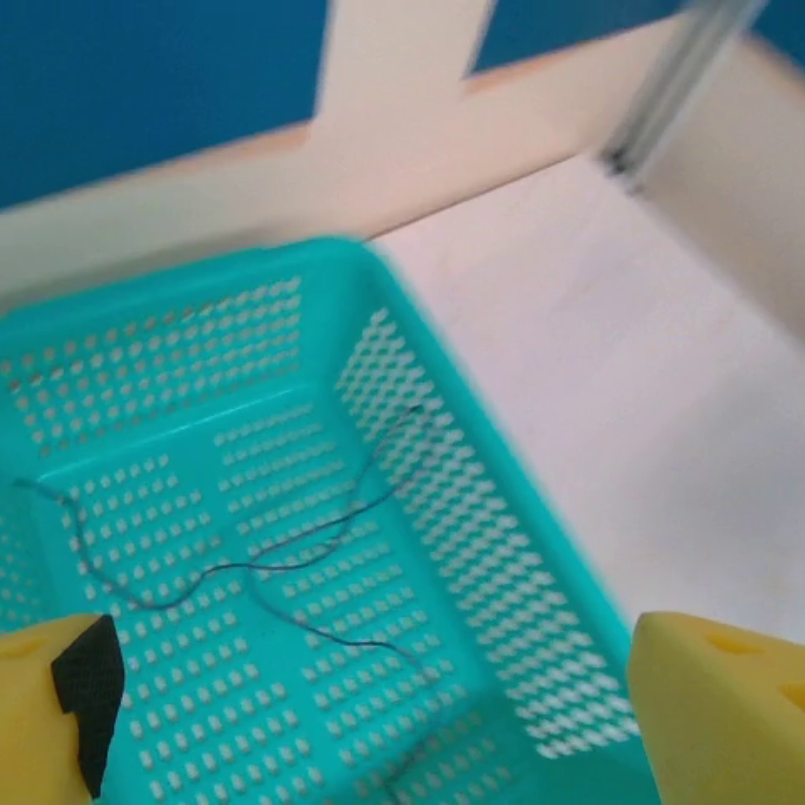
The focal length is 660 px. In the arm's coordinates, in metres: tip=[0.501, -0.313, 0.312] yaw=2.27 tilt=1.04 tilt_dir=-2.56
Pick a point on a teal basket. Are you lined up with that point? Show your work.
Teal basket: at (207, 403)
Where the gripper would land if lowered vertically: (271, 777)
Offset right in the picture: about -0.055 m
Offset up in the picture: about 0.205 m
Picture right, in the arm's axes = (cos(yaw), sin(yaw)) = (cos(2.27), sin(2.27)) = (-0.644, 0.765)
Picture up, in the arm's axes = (-sin(yaw), cos(yaw)) = (-0.765, -0.644)
Move = offset right * picture right + offset up * picture up = -0.055 * (-0.644, 0.765) + 0.205 * (-0.765, -0.644) = (-0.121, -0.174) m
New position = tip + move = (0.501, -0.313) + (-0.121, -0.174) = (0.380, -0.487) m
Distance to move = sqrt((-0.121)^2 + (-0.174)^2) = 0.212 m
Lined up (within 0.02 m)? 0.212 >= 0.02, so no
